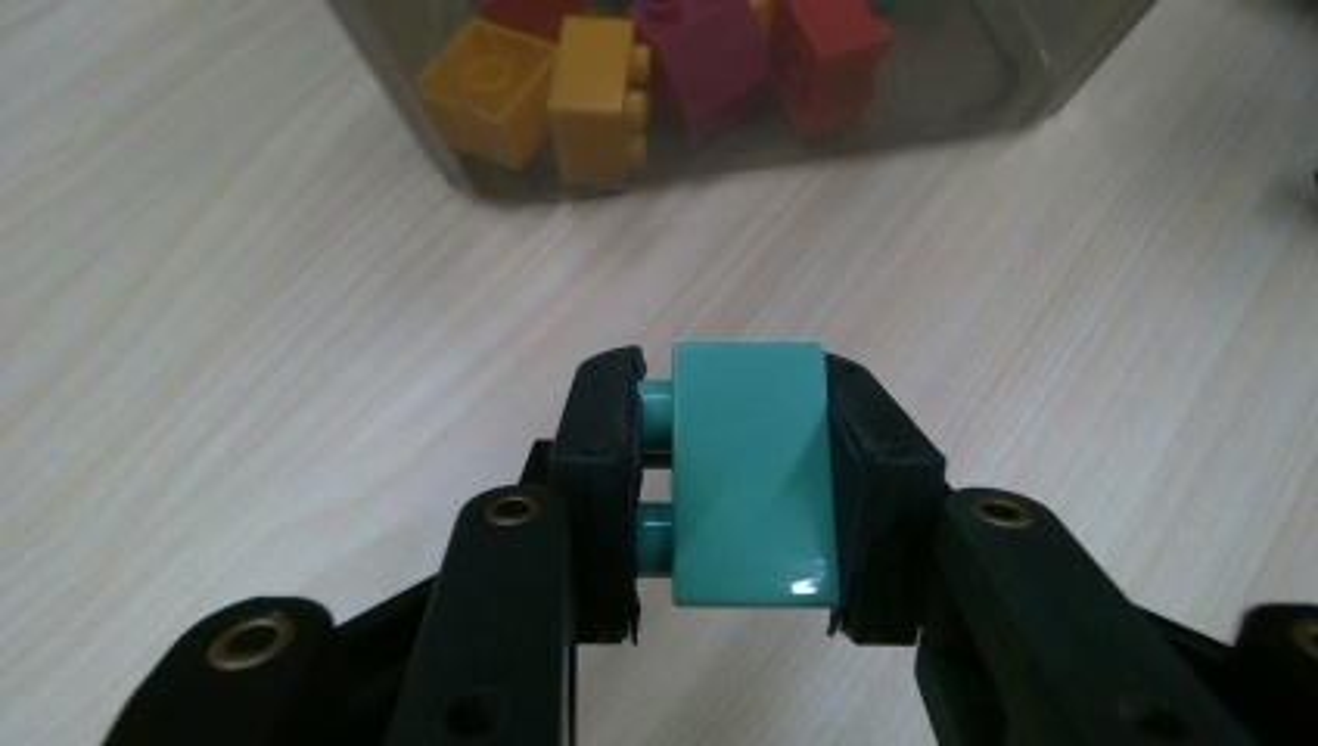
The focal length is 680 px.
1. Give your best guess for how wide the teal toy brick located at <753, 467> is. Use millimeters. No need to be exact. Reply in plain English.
My estimate is 20 mm.
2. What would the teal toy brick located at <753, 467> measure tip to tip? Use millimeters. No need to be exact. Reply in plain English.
35 mm or so.
